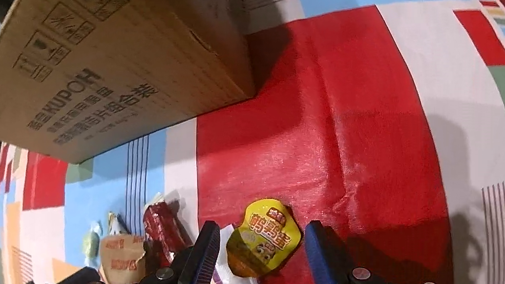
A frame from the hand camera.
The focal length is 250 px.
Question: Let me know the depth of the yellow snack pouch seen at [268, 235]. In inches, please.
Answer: 5.0 inches, roughly.

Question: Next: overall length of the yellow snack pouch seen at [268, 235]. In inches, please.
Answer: Probably 1.8 inches.

